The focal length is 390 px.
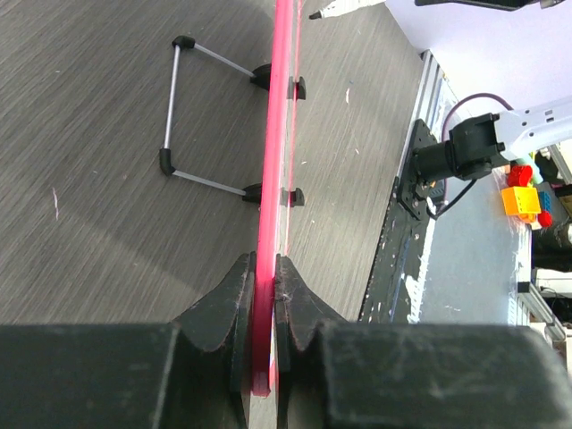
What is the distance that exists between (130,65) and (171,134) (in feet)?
0.24

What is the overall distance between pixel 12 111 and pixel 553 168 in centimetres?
167.4

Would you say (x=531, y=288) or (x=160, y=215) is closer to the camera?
(x=160, y=215)

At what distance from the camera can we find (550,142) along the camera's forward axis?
0.54m

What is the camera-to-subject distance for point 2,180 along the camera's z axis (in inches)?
10.64

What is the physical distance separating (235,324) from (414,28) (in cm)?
86.9

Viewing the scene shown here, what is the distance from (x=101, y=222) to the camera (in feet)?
1.03

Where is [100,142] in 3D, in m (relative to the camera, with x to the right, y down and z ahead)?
(-0.160, -0.062, 0.326)

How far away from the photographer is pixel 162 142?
366 mm

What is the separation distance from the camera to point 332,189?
0.53 meters

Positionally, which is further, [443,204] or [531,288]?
[531,288]

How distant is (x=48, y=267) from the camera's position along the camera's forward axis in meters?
0.28

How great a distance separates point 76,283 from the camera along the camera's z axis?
0.29 meters

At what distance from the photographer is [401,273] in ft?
1.99

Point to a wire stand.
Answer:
(171, 107)

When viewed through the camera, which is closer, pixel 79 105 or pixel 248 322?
pixel 248 322

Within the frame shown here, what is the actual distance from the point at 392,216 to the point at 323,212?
6.45 inches

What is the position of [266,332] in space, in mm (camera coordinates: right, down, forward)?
(-6, 34, 113)
